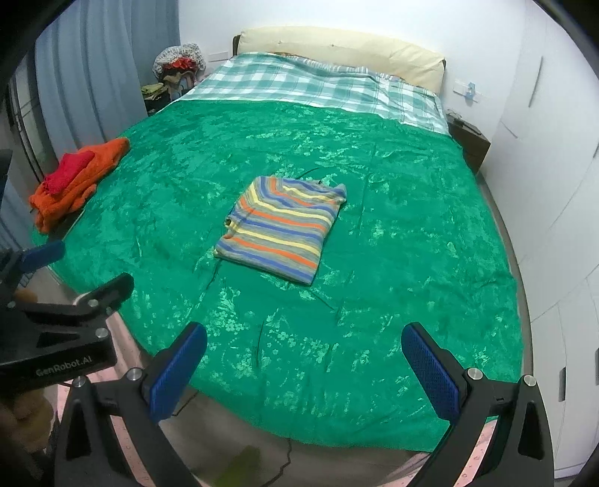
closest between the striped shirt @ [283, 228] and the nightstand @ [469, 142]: striped shirt
